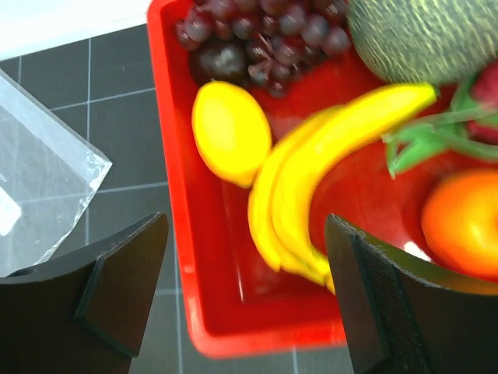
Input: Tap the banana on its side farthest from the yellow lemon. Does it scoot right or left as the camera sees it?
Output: left
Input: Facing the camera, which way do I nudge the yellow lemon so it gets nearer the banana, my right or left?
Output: left
